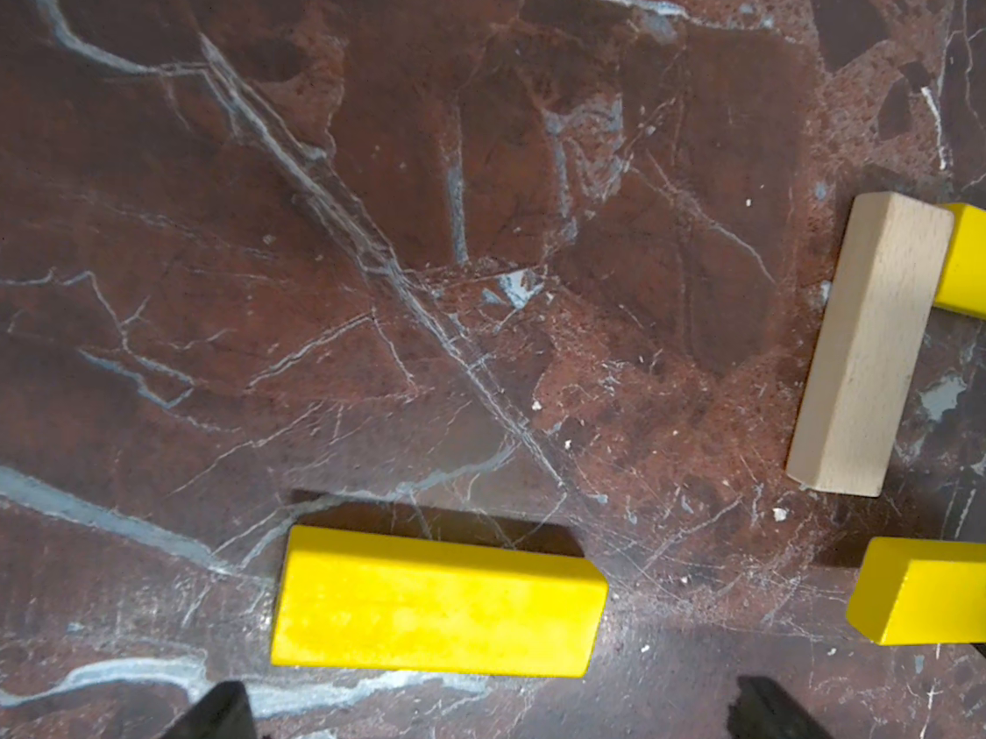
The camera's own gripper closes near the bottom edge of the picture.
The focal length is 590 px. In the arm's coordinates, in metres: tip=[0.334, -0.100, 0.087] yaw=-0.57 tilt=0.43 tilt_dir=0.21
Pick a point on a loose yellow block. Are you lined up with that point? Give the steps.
Loose yellow block: pixel (433, 613)
Where the gripper would land: (413, 527)
Offset right in the picture ≈ 0.002 m
Offset up in the picture ≈ -0.019 m
Picture right, in the arm's axes = (cos(yaw), sin(yaw)) = (cos(-0.57), sin(-0.57)) = (0.842, -0.540)
Picture up, in the arm's axes = (-sin(yaw), cos(yaw)) = (0.540, 0.842)
Move = offset right · picture right + offset up · picture up = 0.002 · (0.842, -0.540) + (-0.019) · (0.540, 0.842) = (-0.009, -0.017) m
Goal = tip + move = (0.334, -0.100) + (-0.009, -0.017) = (0.325, -0.117) m
Length of the move = √((-0.009)² + (-0.017)²) = 0.019 m
Lined up (within 0.02 m)? 0.019 < 0.02, so yes
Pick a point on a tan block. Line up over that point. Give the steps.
Tan block: pixel (860, 344)
Where the gripper would land: (413, 527)
Offset right in the picture ≈ 0.140 m
Offset up in the picture ≈ 0.043 m
Picture right, in the arm's axes = (cos(yaw), sin(yaw)) = (cos(-0.57), sin(-0.57)) = (0.842, -0.540)
Picture up, in the arm's axes = (-sin(yaw), cos(yaw)) = (0.540, 0.842)
Move = offset right · picture right + offset up · picture up = 0.140 · (0.842, -0.540) + 0.043 · (0.540, 0.842) = (0.141, -0.039) m
Goal = tip + move = (0.334, -0.100) + (0.141, -0.039) = (0.475, -0.139) m
Length of the move = √(0.141² + (-0.039)²) = 0.146 m
Lined up to begin with (within 0.02 m)? 0.146 ≥ 0.02, so no
